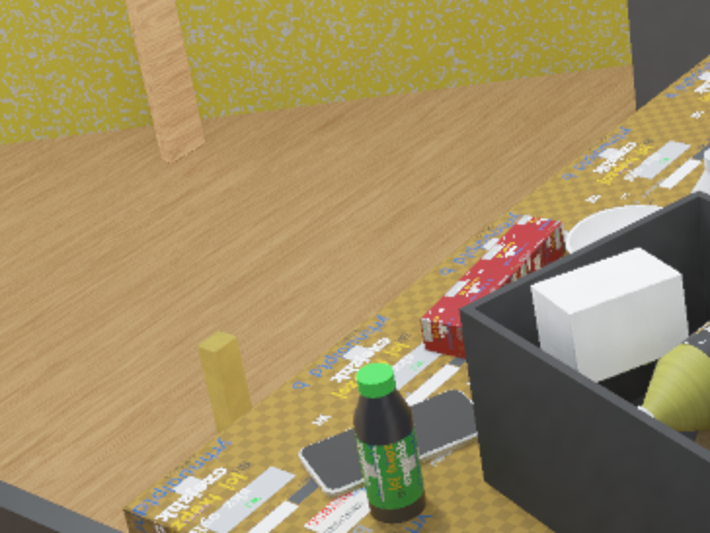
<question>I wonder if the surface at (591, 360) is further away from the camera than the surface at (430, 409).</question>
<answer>Nope</answer>
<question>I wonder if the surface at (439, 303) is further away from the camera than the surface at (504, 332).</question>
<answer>Yep</answer>
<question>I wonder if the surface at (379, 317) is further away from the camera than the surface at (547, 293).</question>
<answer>Yep</answer>
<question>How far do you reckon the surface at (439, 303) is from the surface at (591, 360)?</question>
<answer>About 0.33 m</answer>
